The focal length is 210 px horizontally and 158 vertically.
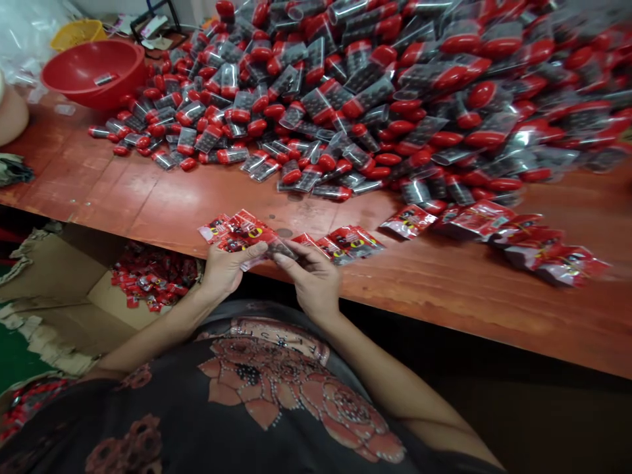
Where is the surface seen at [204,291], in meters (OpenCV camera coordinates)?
(-0.138, 0.096, 0.241)

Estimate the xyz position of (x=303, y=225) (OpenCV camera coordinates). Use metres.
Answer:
(-0.024, -0.029, 0.427)

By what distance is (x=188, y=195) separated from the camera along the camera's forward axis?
1.280 feet

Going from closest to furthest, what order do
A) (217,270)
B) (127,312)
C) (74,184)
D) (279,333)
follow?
(217,270), (279,333), (74,184), (127,312)

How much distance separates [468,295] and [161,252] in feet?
2.470

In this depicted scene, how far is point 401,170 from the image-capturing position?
0.460 meters

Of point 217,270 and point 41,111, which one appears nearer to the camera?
point 217,270

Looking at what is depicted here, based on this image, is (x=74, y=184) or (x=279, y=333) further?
(x=74, y=184)

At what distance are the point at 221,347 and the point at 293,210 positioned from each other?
32.6 cm

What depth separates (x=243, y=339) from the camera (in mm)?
244

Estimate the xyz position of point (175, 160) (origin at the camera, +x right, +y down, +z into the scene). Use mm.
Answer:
(-305, -238, 399)

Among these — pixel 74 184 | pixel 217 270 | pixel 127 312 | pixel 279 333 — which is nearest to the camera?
pixel 217 270

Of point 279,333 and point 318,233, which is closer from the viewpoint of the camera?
point 279,333

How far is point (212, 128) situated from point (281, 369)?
1.775 feet

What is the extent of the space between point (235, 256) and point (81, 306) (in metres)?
0.819

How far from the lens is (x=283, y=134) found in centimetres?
45.3

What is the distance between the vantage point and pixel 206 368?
6.48 inches

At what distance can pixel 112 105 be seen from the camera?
1.170ft

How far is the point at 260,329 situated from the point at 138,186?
18.49 inches

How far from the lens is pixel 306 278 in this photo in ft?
0.914

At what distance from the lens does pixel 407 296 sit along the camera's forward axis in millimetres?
434

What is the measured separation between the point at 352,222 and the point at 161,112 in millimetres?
543

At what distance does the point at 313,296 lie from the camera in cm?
28.0
